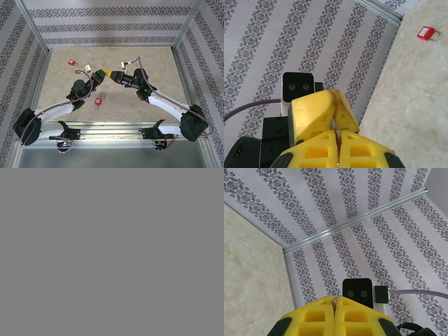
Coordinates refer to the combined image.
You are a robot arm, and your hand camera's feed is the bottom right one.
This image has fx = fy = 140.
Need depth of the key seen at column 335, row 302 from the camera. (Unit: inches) Around 3.2 in.
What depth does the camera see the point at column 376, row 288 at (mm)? Around 180 mm.
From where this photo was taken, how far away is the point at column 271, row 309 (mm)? Around 509 mm.
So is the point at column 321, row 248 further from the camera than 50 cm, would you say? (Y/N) Y.
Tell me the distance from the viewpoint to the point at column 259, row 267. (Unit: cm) Around 54.2 cm.
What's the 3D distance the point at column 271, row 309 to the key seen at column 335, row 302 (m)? Around 0.520 m.
